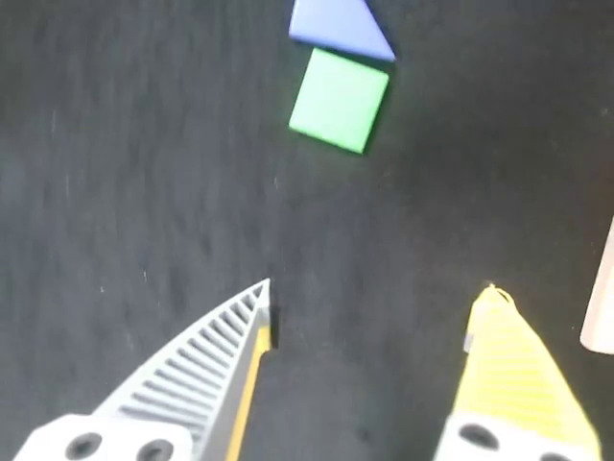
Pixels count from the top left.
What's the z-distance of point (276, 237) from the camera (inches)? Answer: Somewhere near 8.4 inches.
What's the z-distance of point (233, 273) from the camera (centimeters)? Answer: Approximately 21.8 centimeters.
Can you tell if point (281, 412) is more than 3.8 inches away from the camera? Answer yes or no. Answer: yes
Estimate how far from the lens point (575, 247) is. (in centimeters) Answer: Roughly 20.4 centimeters from the viewpoint.
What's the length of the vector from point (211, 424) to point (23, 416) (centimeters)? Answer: 22.6 centimeters
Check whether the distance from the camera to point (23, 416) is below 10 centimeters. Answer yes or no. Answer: no
